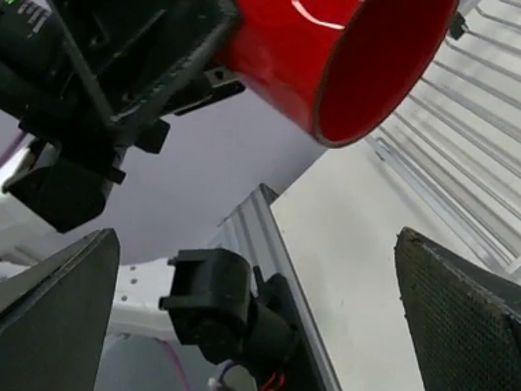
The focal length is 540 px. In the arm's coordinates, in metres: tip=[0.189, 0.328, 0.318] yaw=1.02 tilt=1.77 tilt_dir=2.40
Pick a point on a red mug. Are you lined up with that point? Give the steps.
Red mug: at (344, 7)
Where the gripper would land if lowered vertically: below the picture
Offset right in the picture: about 0.052 m
Offset up in the picture: about 0.055 m
Picture right, in the arm's axes = (cos(yaw), sin(yaw)) = (cos(1.02), sin(1.02)) = (0.523, 0.852)
Picture up, in the arm's axes = (-sin(yaw), cos(yaw)) = (-0.852, 0.523)
Move = offset right * picture right + offset up * picture up = 0.052 * (0.523, 0.852) + 0.055 * (-0.852, 0.523) = (-0.020, 0.073) m
Target = tip + move = (0.189, 0.328) + (-0.020, 0.073) = (0.169, 0.401) m
Length of the move = sqrt((-0.020)^2 + 0.073^2) = 0.076 m
Lined up (within 0.02 m)? 0.076 >= 0.02, so no
